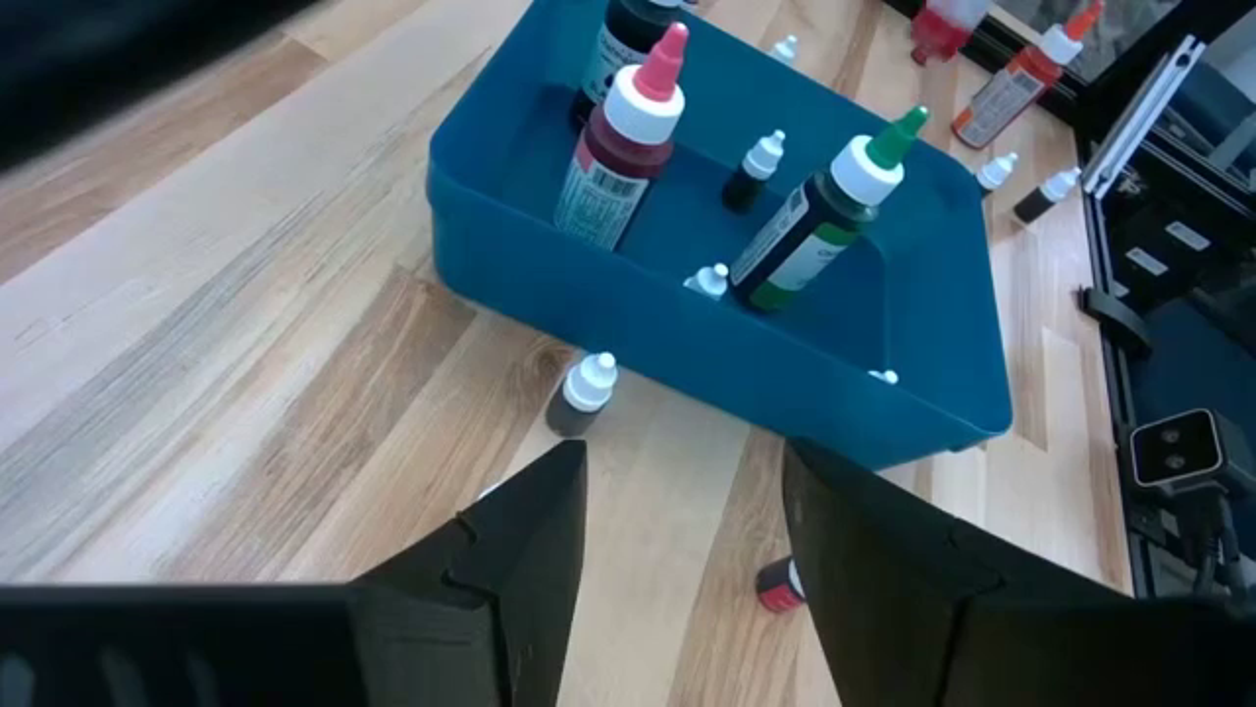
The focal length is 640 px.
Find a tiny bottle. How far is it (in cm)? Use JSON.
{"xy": [585, 389], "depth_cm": 23.6}
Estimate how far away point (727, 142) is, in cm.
37.8
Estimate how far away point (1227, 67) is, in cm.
246.0
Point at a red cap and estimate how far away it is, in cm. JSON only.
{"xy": [656, 67], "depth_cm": 22.1}
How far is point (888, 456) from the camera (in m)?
0.290
